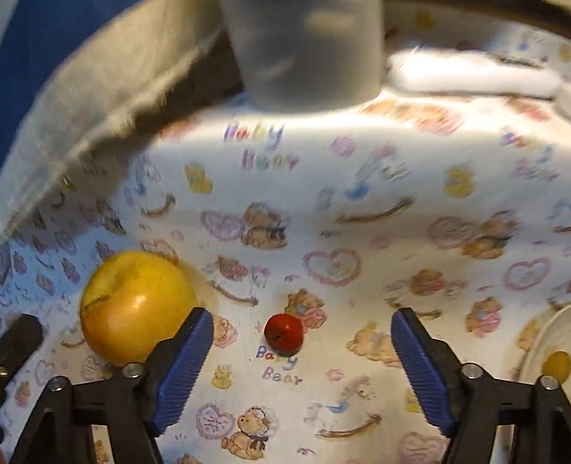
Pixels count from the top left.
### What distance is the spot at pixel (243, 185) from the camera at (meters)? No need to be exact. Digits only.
0.15

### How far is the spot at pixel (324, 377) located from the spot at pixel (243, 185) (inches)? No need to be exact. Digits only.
5

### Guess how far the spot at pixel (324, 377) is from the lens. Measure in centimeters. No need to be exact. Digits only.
18

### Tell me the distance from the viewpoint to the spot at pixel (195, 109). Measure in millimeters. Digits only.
166

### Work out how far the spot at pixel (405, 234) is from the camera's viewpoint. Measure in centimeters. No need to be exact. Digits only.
15

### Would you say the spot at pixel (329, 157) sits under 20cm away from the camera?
yes

